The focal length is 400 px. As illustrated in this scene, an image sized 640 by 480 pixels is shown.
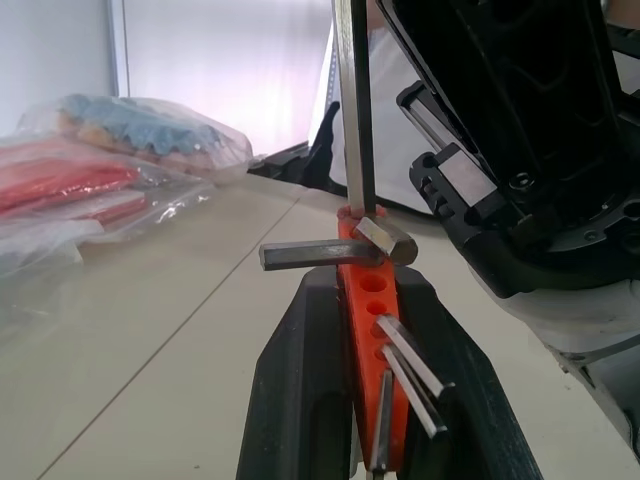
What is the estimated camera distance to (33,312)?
0.33 metres

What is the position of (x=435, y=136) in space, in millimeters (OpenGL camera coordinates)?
(32, 29, -107)

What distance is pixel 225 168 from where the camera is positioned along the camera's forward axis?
640 millimetres

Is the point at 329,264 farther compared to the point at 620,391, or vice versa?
the point at 620,391

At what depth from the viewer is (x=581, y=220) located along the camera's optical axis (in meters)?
0.08

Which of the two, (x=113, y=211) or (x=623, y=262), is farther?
(x=113, y=211)

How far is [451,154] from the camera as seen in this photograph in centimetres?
10.1

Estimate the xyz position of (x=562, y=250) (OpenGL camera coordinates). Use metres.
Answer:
(0.056, -0.002, -0.091)

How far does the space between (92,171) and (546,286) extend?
0.48m

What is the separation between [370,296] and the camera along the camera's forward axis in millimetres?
71

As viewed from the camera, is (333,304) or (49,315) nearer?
(333,304)

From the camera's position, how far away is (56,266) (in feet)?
1.26

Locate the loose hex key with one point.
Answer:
(351, 111)

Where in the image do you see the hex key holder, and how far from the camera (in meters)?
[372, 330], 0.066 meters

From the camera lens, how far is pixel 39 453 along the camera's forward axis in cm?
23.1

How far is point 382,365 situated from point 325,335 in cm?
1.0

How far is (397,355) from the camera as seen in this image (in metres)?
0.06

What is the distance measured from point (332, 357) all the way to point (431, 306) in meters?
0.02

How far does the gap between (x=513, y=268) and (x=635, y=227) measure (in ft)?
0.09
